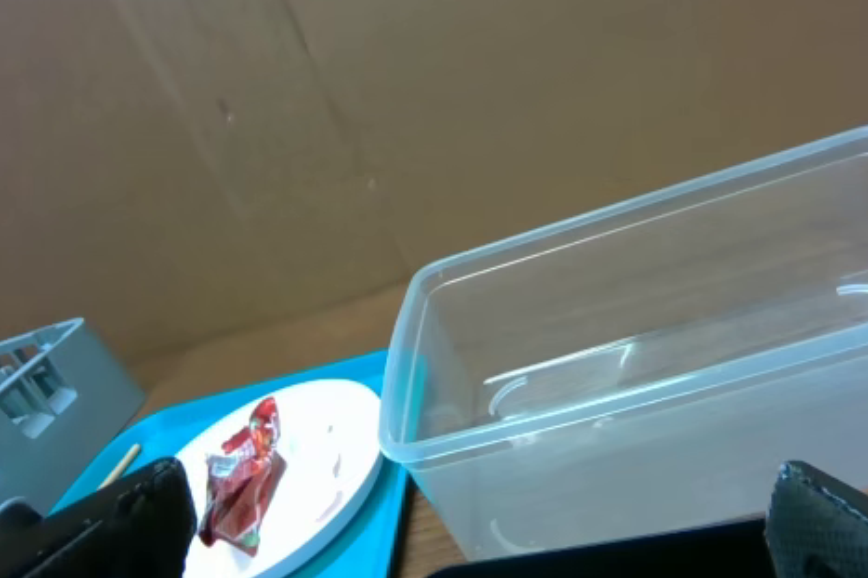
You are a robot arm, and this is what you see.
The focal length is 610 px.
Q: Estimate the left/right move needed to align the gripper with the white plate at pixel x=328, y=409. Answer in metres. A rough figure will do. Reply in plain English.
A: With respect to the gripper tips, the lateral displacement of the white plate at pixel x=328, y=409 is 0.11 m left.
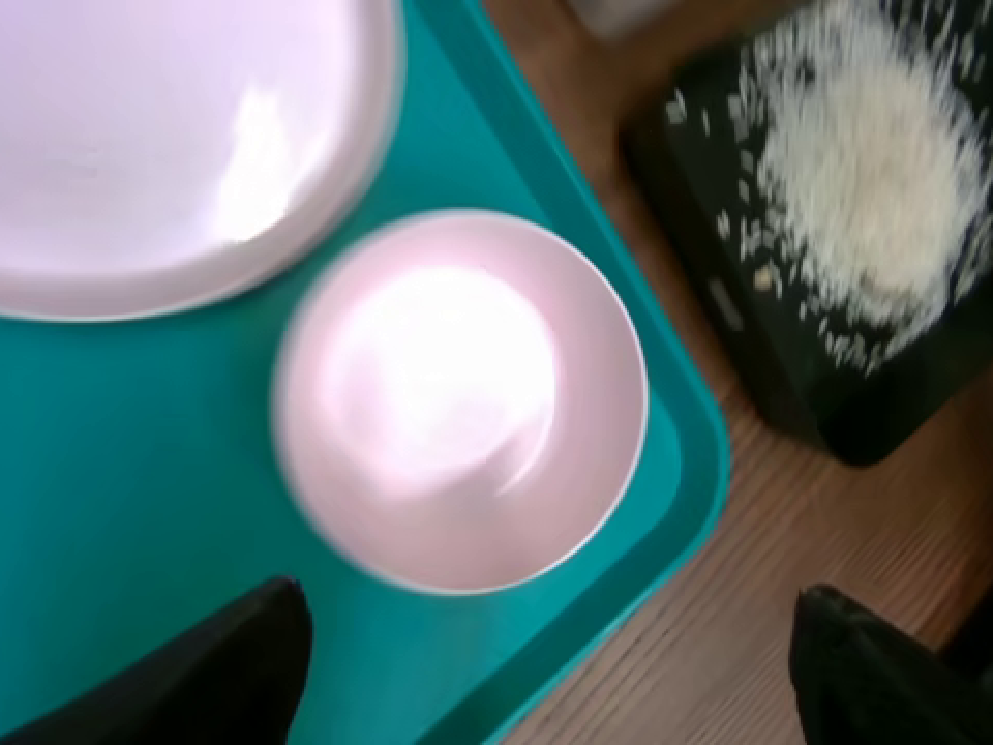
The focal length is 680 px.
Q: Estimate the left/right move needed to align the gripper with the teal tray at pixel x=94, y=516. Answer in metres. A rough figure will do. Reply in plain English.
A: With respect to the gripper tips, the lateral displacement of the teal tray at pixel x=94, y=516 is 0.15 m left.
